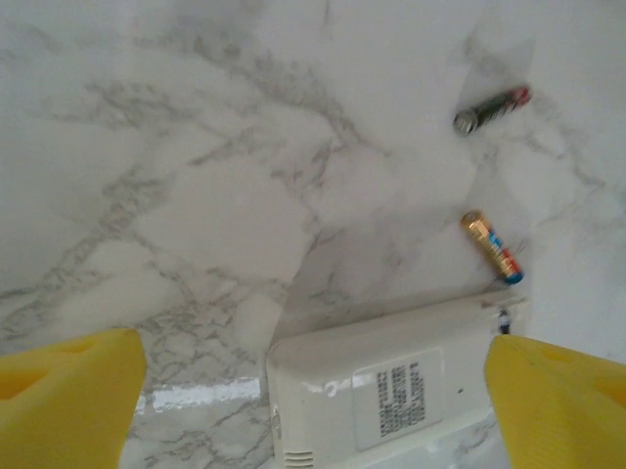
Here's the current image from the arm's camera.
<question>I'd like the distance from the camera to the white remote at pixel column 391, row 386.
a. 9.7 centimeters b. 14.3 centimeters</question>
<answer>b</answer>
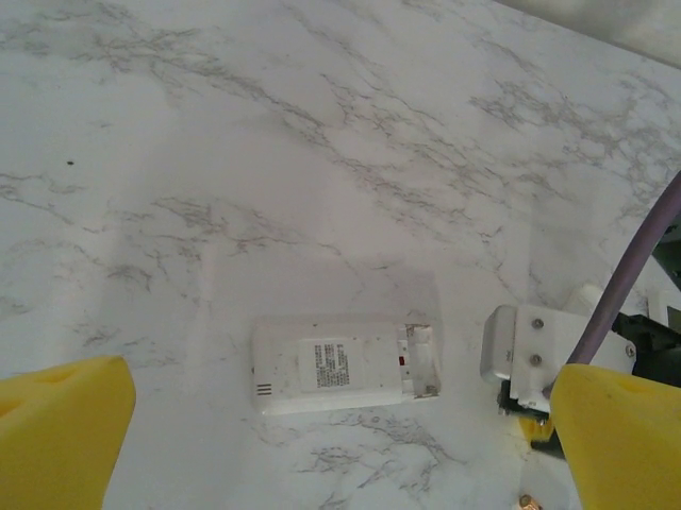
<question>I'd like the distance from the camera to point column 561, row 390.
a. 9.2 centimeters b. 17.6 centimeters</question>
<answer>a</answer>
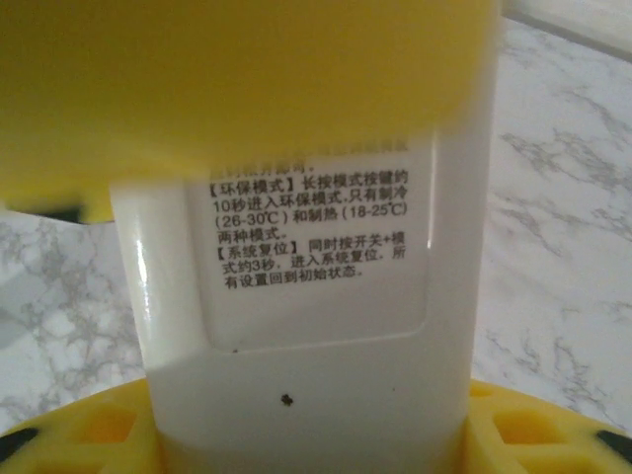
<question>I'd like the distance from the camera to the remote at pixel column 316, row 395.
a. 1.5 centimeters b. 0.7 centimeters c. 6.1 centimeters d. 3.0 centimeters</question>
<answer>c</answer>
